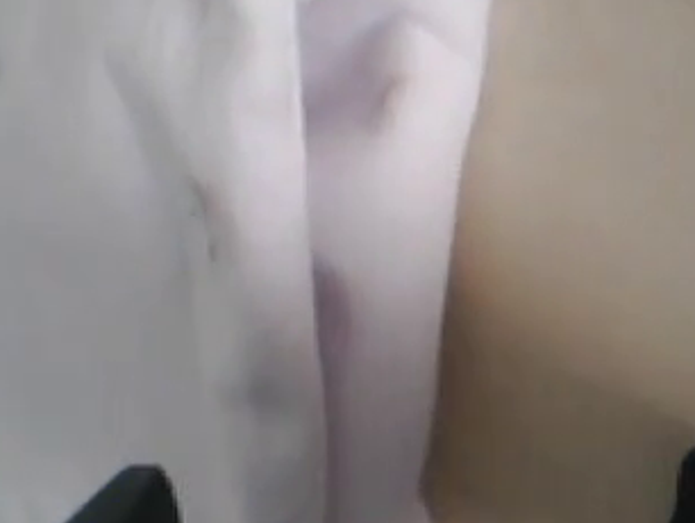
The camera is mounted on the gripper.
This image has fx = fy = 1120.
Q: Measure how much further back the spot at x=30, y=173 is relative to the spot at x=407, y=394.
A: 71 mm
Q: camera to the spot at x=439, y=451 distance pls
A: 155 mm
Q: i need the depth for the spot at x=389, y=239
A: 137 mm
